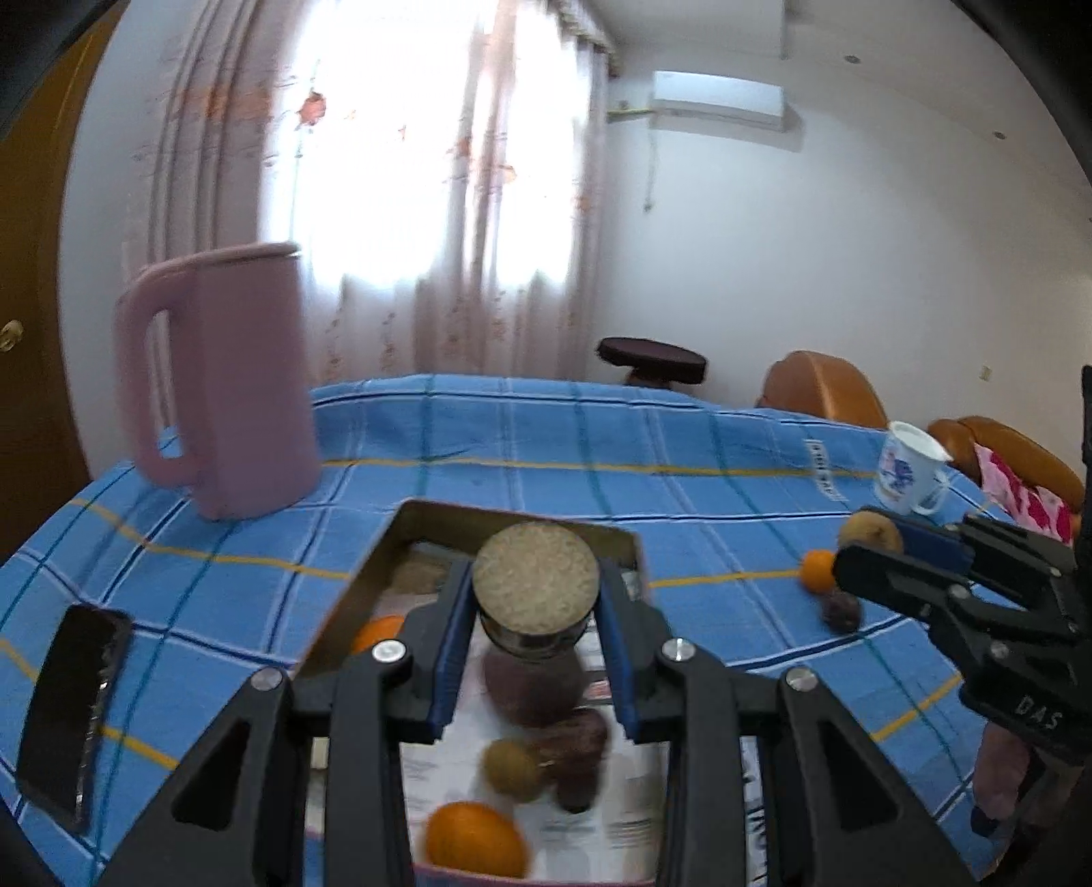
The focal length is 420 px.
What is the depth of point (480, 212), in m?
1.313
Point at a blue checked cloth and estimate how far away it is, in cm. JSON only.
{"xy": [546, 444], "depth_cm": 41.1}
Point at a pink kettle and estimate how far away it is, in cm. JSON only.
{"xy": [226, 381], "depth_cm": 24.0}
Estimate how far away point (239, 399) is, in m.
0.253
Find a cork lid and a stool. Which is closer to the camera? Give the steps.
Cork lid: pixel (536, 577), depth ≈ 10.8 cm
Stool: pixel (651, 359), depth ≈ 200.6 cm
Depths: 10.8 < 200.6
Closer to the camera: cork lid
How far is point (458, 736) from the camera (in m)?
0.160
